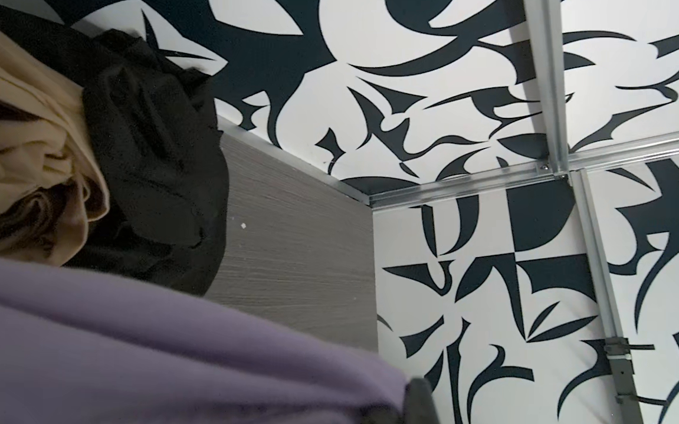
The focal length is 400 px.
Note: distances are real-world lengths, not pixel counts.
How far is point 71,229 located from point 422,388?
0.864ft

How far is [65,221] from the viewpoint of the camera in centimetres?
27.4

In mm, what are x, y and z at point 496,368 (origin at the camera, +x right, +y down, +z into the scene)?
(317, 290, 773)

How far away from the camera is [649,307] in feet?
2.148

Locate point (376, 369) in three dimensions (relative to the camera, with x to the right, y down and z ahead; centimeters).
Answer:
(0.9, 3.4, 9.4)

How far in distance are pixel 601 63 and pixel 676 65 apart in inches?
4.36

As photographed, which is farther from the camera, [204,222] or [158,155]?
[204,222]

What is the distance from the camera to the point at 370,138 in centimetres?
65.9

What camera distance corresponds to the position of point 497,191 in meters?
0.833

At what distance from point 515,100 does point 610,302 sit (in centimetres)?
40.5

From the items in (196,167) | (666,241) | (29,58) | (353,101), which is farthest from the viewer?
(666,241)

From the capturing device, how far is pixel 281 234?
2.032 ft

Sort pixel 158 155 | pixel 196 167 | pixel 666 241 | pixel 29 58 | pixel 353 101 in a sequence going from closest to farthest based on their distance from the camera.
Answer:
pixel 29 58, pixel 158 155, pixel 196 167, pixel 353 101, pixel 666 241

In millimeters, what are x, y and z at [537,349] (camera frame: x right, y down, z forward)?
(386, 249, 740)

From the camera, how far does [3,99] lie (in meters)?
0.238

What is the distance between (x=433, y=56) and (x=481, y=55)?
0.059 meters

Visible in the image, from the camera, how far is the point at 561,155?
2.181 feet

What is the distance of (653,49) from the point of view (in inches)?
16.79

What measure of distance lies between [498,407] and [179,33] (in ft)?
2.574

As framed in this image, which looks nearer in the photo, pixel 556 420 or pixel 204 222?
pixel 204 222

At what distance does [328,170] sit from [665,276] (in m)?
0.647

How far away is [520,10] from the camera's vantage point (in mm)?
378

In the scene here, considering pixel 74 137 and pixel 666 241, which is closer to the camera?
pixel 74 137
